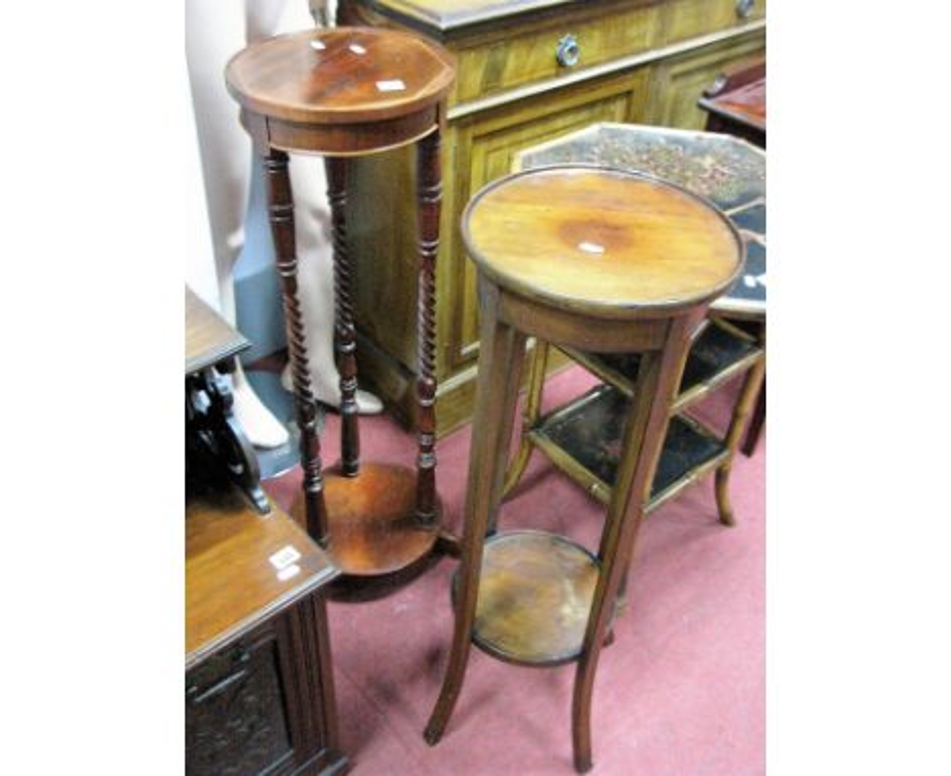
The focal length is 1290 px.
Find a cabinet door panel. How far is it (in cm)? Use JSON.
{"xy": [498, 163], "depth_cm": 237.9}
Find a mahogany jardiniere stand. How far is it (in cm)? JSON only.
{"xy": [336, 128], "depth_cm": 169.2}
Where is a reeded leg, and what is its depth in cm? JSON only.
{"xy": [480, 492], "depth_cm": 174.9}
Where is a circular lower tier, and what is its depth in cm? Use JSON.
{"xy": [374, 521], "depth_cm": 230.4}
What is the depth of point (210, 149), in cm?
218.3
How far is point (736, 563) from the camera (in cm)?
241.4
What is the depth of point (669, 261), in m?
1.57
